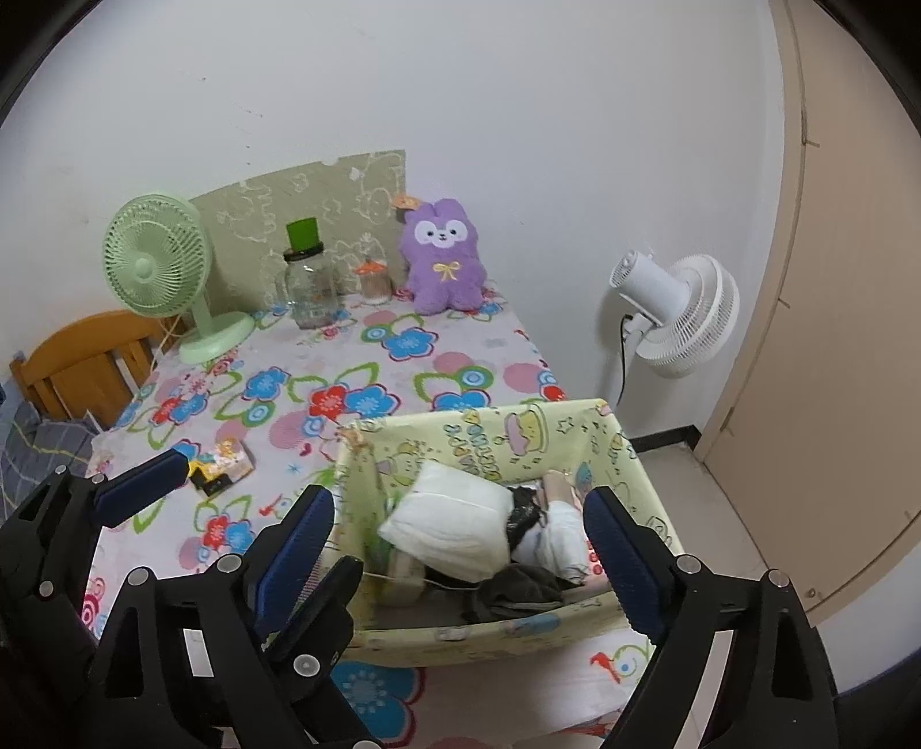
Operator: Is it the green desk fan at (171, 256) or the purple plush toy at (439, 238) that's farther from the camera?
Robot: The purple plush toy.
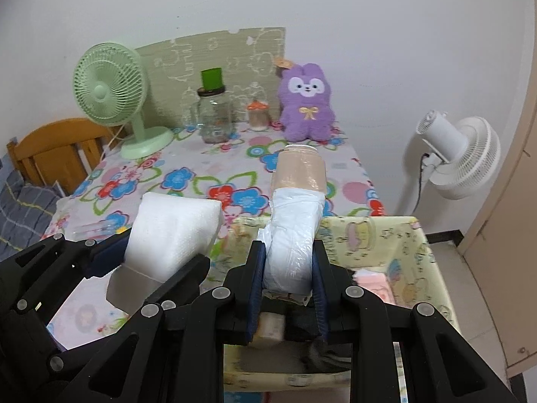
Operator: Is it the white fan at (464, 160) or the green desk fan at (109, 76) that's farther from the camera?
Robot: The white fan.
